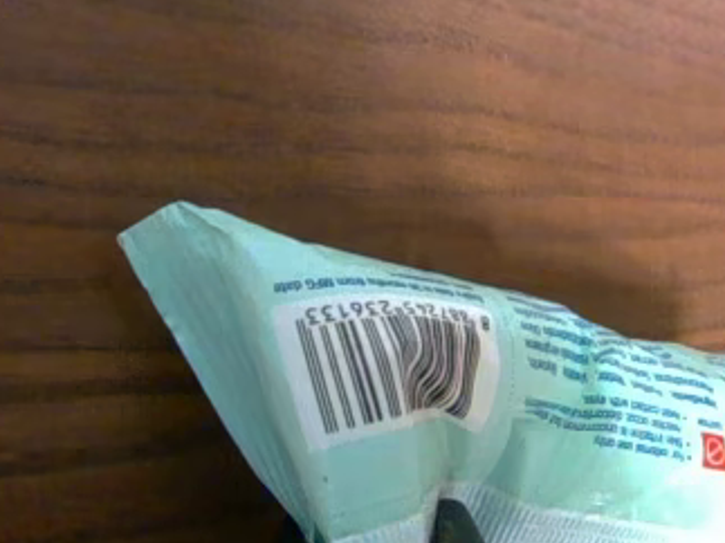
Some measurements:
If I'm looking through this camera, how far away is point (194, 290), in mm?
Its depth is about 83 mm.
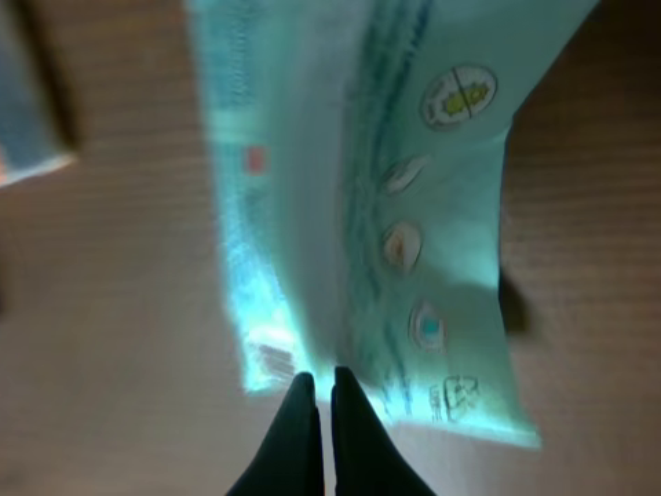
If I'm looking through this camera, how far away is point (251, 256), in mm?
Its depth is about 122 mm.
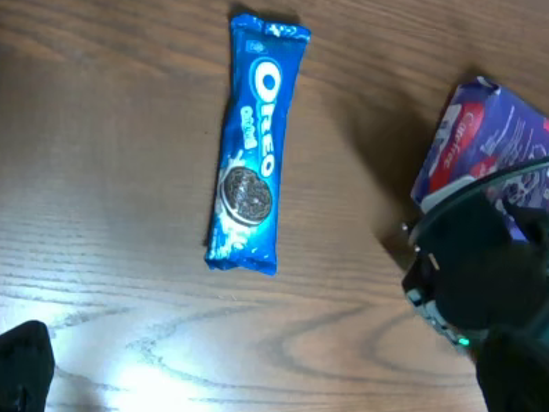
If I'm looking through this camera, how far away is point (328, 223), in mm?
Its depth is about 405 mm.
